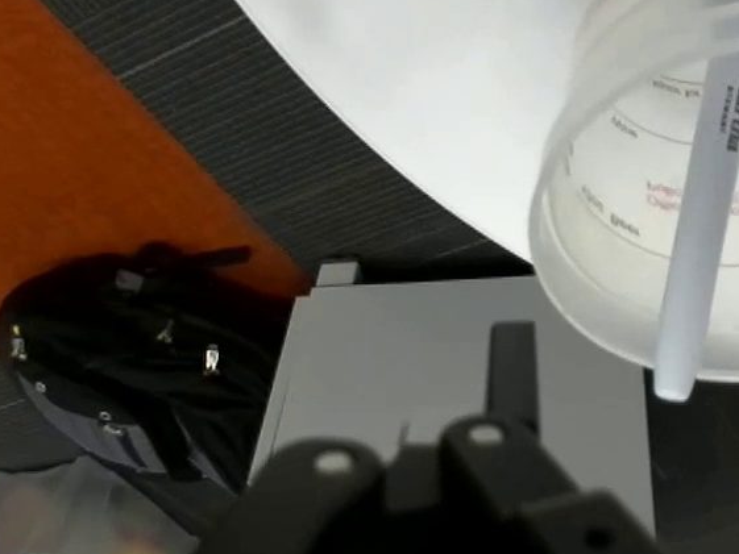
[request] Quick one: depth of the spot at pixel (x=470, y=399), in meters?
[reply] ~1.17 m.
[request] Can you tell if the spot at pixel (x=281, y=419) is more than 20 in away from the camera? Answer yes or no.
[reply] Yes.
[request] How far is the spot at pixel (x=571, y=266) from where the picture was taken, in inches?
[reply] ~8 in.
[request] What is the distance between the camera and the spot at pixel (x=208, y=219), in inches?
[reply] ~55 in.
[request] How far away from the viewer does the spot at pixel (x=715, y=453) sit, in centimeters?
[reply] ~158 cm.
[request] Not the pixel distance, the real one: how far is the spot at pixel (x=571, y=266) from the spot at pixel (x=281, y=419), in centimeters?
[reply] ~102 cm.
